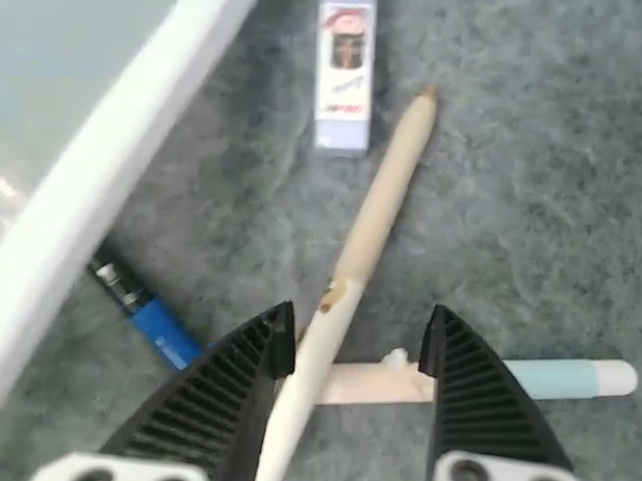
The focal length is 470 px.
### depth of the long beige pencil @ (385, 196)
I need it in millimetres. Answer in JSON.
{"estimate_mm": 164}

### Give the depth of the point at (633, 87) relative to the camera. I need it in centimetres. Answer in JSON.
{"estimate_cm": 17.4}

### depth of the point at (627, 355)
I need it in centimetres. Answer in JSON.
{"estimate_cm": 16.9}

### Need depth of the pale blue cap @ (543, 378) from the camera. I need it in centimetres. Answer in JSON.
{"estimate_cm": 15.9}

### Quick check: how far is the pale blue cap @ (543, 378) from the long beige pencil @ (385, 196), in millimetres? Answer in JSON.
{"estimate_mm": 83}

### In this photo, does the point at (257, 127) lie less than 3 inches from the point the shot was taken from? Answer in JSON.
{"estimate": false}

